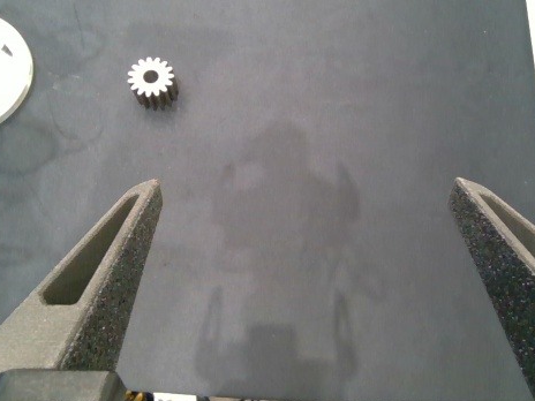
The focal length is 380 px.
1. I'd like to know the width of the gear located at x=152, y=80. Tell me briefly.
Something like 0.040 m.
